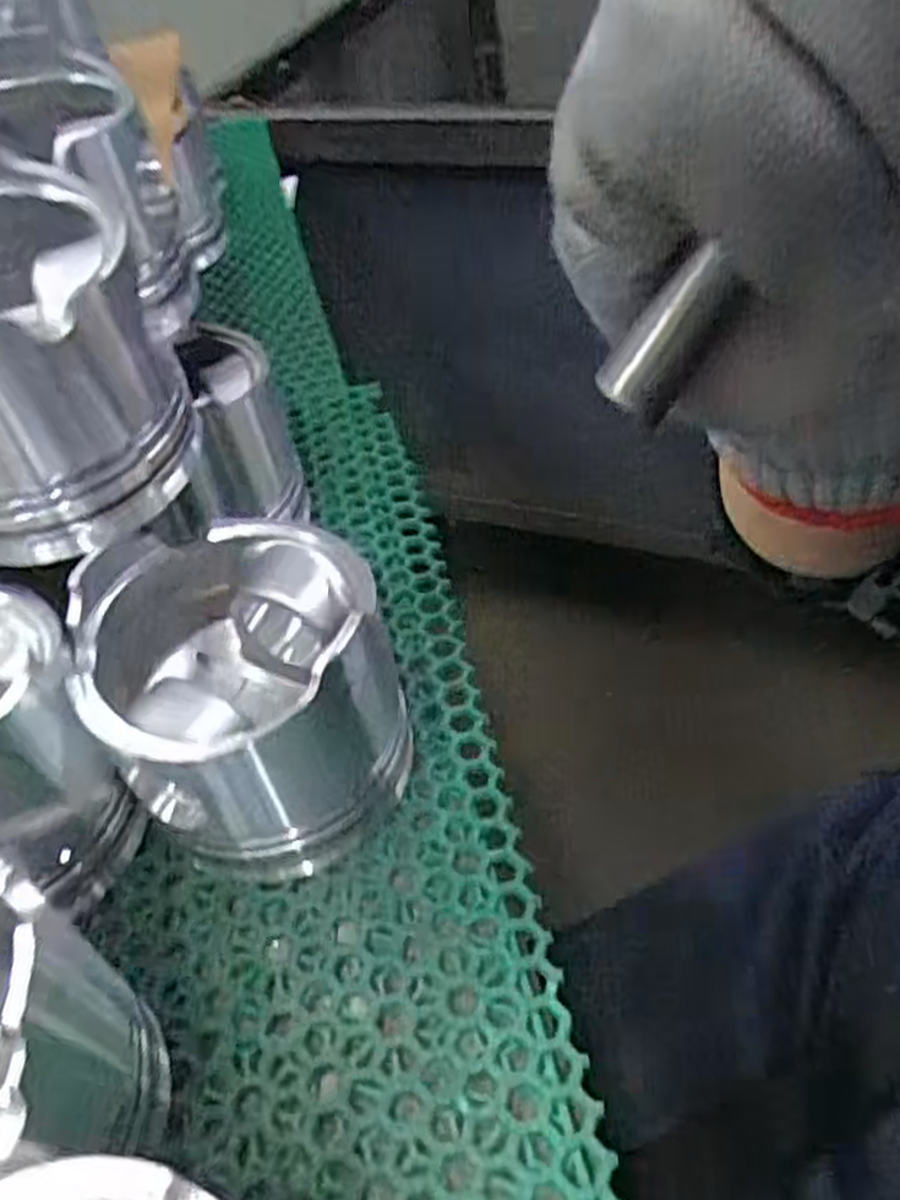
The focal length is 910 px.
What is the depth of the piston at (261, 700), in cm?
29.3
